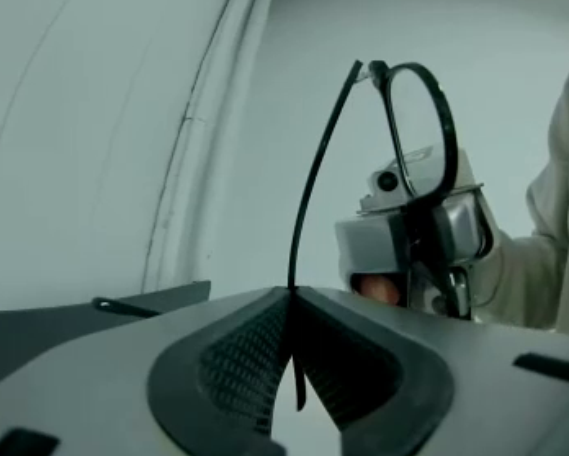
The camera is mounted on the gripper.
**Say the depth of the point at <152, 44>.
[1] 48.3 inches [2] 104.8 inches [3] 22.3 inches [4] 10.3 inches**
[3] 22.3 inches

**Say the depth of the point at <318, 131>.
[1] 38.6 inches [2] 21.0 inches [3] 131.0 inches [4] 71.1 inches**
[1] 38.6 inches

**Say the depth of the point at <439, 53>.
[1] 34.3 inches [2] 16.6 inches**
[1] 34.3 inches

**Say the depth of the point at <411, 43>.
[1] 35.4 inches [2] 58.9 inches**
[1] 35.4 inches

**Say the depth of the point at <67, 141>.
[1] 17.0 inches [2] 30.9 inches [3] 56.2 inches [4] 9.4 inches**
[1] 17.0 inches

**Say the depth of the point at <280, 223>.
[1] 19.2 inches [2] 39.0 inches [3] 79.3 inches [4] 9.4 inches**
[2] 39.0 inches

